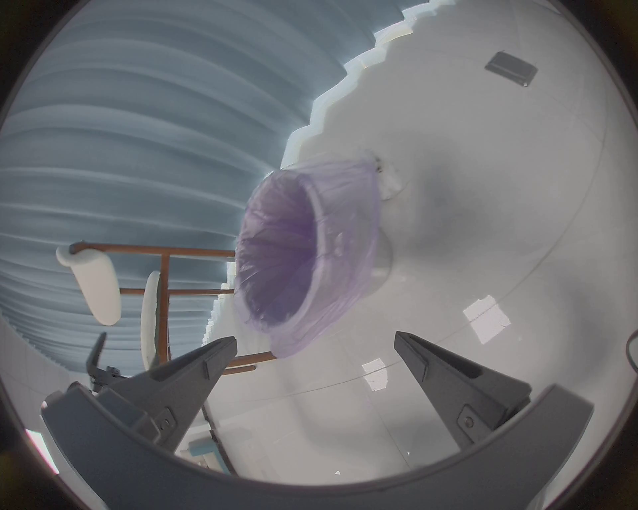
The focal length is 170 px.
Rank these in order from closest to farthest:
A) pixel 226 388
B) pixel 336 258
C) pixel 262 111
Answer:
pixel 336 258, pixel 262 111, pixel 226 388

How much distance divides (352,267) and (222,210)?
0.77 metres

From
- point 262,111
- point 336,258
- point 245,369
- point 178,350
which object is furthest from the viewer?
point 178,350

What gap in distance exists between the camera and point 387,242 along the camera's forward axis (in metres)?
0.35

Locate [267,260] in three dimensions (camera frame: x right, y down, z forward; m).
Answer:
(-0.091, 0.010, 0.301)

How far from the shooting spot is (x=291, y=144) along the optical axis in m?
0.65

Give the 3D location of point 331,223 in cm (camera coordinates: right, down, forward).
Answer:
(1.3, -3.1, 17.0)

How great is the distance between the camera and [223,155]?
1.824 ft

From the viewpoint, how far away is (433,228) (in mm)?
288

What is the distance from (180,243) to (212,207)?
0.26 meters

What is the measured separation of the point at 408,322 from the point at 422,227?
0.19m

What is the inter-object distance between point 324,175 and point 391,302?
0.926 ft

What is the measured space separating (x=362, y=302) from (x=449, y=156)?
37.0 cm

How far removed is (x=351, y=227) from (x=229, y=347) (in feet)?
0.49

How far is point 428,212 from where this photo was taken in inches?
11.64

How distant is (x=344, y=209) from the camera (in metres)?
0.18

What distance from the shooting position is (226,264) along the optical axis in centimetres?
99.3

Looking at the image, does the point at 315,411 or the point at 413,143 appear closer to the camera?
the point at 413,143

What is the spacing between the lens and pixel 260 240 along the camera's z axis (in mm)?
315

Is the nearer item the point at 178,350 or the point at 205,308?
the point at 205,308

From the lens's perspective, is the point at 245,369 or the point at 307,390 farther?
the point at 245,369

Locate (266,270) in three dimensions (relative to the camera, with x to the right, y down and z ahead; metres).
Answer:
(-0.090, 0.027, 0.290)

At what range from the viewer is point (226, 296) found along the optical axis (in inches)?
41.62
